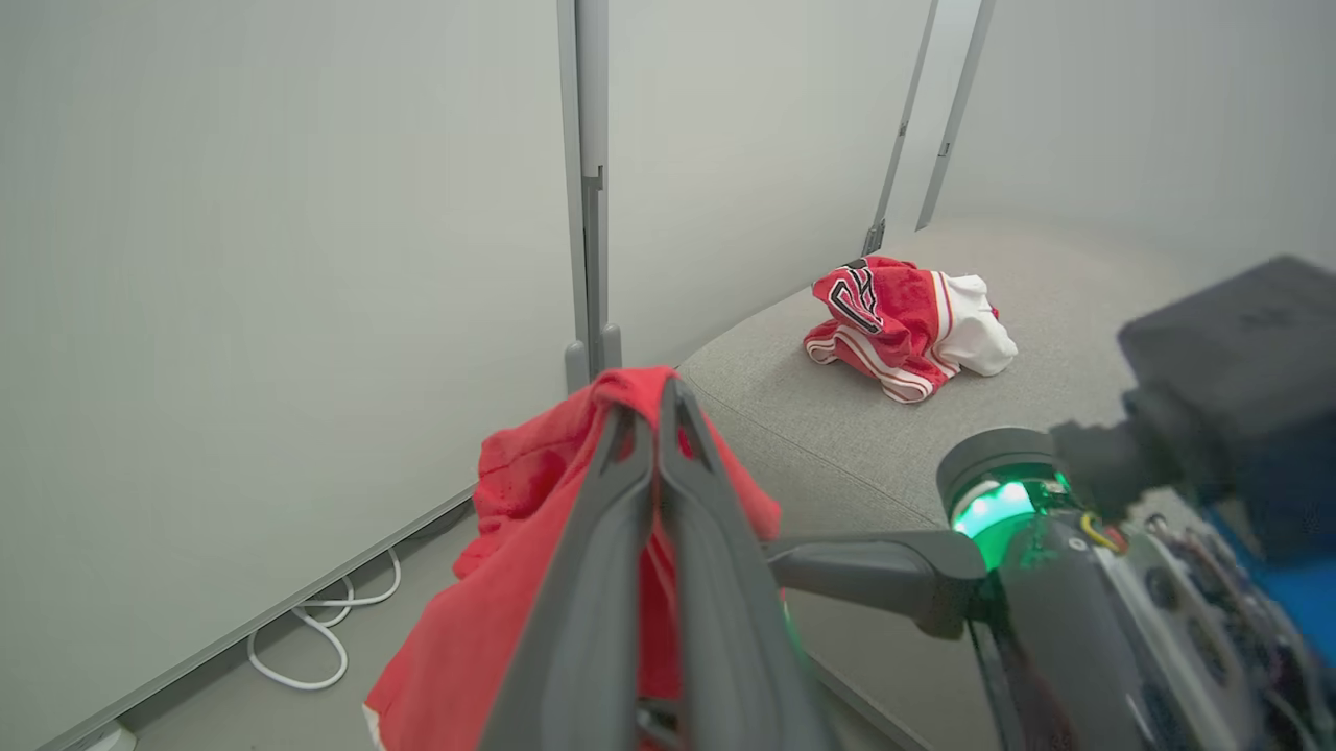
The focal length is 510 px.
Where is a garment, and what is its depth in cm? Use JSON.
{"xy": [915, 330], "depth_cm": 49.4}
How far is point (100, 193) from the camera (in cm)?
36.1
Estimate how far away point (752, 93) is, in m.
0.897
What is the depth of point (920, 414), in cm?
48.2
